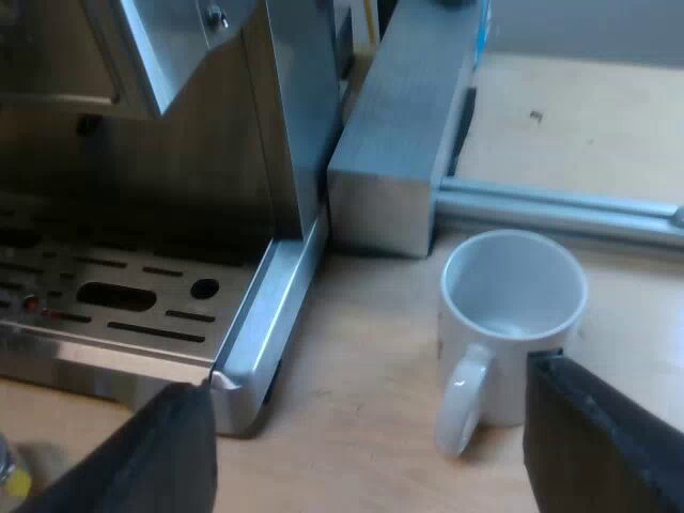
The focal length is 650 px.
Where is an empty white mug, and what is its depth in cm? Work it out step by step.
Location: (513, 310)
Edge pixels: (510, 424), (514, 230)
Apparent span = √((514 - 510)² + (424 - 230)²) = 194 px
True span ≈ 12.1 cm
Depth = focal length · true span / apparent span = 650 · 12.1 / 194 = 40.5 cm
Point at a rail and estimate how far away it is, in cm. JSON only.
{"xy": [556, 208], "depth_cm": 50.1}
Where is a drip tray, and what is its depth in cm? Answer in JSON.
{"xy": [118, 305], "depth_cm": 43.7}
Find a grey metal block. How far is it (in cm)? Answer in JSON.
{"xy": [401, 139], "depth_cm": 48.8}
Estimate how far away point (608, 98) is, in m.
0.634
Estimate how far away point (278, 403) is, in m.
0.437
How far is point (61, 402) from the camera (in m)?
0.449
